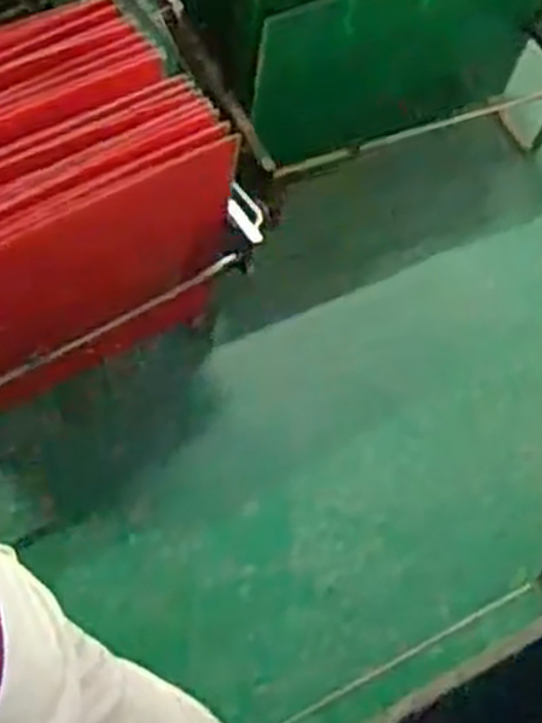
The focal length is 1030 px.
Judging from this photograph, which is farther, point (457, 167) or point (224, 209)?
point (457, 167)

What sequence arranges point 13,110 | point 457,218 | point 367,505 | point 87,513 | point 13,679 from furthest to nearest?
point 457,218 → point 367,505 → point 87,513 → point 13,110 → point 13,679

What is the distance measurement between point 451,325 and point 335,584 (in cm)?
69.8

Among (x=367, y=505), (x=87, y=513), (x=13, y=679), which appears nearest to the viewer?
(x=13, y=679)

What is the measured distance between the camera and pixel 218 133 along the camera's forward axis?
1.389 metres

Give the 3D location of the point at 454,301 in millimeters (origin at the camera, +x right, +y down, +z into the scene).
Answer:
(378, -126, 2184)

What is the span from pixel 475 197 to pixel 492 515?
1.946 ft

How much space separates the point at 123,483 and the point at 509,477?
0.627m

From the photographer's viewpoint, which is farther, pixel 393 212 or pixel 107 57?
pixel 393 212

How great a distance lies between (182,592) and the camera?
1.479 meters

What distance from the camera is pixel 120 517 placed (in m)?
1.505

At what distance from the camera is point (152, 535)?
1.511 m

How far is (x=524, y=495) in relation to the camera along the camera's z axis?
1676 mm

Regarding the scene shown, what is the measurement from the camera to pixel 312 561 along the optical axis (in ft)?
5.294

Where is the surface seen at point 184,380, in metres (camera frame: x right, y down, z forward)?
(-0.139, 0.031, 1.646)

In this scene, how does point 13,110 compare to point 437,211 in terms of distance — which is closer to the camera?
point 13,110

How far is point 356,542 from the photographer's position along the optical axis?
1649mm

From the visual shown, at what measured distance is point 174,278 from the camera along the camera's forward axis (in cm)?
151.5

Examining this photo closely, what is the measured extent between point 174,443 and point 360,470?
31.6cm

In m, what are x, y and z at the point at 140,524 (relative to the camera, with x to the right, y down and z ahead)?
(-0.192, 0.239, 1.512)

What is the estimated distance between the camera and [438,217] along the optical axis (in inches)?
72.31

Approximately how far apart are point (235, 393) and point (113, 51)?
58.7cm

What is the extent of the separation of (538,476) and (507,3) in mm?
944
